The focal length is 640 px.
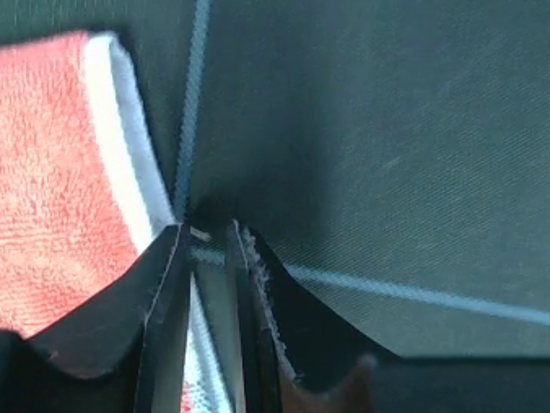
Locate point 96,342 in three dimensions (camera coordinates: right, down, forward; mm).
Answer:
(-23, 17, 80)

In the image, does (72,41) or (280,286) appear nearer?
(280,286)

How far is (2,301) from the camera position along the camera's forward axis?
0.162 meters

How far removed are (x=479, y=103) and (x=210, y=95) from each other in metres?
0.059

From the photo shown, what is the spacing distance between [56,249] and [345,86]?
81 millimetres

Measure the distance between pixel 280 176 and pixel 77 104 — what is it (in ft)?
0.165

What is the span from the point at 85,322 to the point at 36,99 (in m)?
0.076

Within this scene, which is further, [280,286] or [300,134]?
[300,134]

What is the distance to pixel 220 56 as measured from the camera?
0.142 m

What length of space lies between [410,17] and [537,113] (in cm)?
3.4

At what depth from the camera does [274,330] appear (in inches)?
3.51

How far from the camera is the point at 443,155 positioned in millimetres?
144

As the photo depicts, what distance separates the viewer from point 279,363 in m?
0.077

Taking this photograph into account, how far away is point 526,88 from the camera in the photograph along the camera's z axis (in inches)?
5.44

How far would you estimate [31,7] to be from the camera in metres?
0.142

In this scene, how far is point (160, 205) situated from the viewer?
15.0 cm

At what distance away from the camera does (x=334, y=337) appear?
8.8cm

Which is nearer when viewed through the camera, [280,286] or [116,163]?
[280,286]

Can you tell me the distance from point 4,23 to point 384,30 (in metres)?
0.088

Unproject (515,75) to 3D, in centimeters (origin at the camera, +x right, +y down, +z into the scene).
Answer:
(5.0, -2.8, 13.8)

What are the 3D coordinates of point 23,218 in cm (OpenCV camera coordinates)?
(-6.2, 0.3, 15.3)
